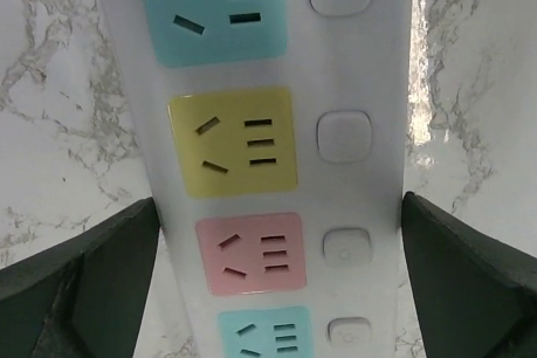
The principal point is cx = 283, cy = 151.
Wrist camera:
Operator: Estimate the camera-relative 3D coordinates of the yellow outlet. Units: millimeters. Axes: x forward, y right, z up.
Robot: (127, -14, 5)
